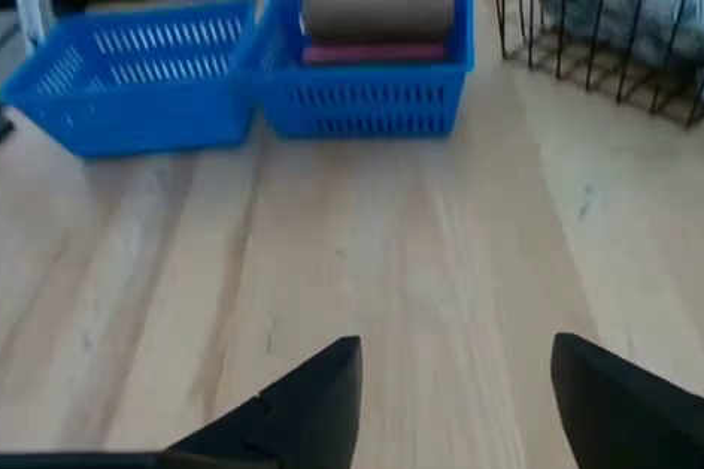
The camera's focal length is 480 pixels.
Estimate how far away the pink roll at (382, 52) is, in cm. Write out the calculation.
Actual size ≈ 10.4 cm
Opposite edges: (303, 55), (445, 51)
Size in the image = √((445 − 303)² + (55 − 51)²) = 142 px
Depth = focal length × actual size ÷ size in the image = 480 × 10.4 ÷ 142 = 35.2 cm
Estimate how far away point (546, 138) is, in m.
0.331
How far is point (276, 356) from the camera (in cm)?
23.9
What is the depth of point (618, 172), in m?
0.305
